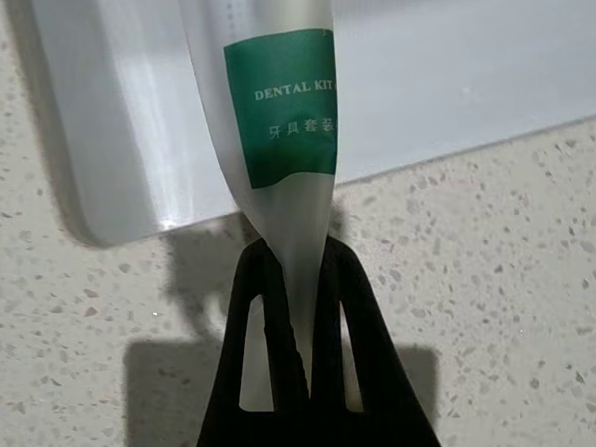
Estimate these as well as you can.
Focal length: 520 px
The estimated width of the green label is 2.0 centimetres.
